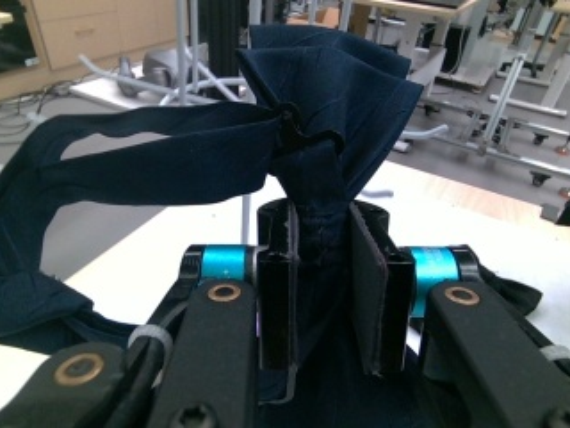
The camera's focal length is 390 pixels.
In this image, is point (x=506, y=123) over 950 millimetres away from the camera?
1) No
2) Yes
2) Yes
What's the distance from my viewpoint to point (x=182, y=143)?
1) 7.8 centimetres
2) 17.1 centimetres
1) 7.8 centimetres
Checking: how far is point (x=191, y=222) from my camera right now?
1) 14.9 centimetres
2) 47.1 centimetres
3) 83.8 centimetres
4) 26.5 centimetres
2) 47.1 centimetres
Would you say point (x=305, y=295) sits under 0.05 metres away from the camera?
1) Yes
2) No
2) No
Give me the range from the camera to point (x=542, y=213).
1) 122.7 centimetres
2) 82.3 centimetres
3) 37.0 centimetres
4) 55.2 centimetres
4) 55.2 centimetres
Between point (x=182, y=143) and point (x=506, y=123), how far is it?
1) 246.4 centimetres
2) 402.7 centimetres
1) 246.4 centimetres
